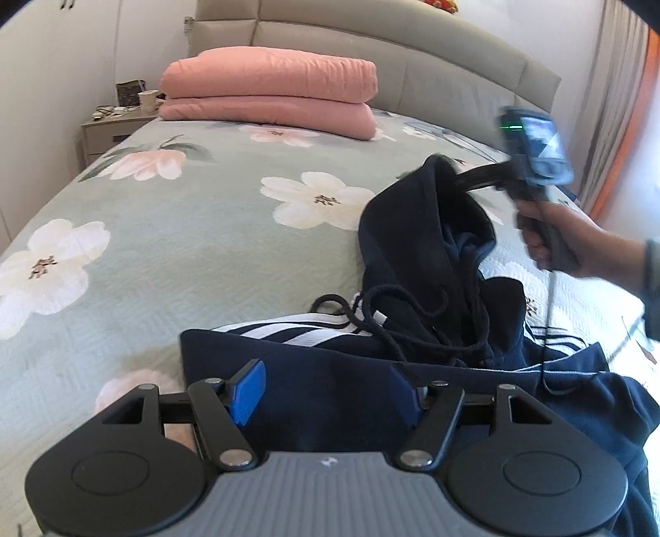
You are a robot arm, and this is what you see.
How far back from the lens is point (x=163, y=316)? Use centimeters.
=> 24.0 cm from the camera.
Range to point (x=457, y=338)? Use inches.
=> 10.4 in from the camera.
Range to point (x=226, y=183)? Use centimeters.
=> Roughly 43.0 cm from the viewpoint.
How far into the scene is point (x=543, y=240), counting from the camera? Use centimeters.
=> Approximately 25.8 cm.
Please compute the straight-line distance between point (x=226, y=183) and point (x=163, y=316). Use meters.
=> 0.266 m
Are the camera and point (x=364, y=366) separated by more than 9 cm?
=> Yep
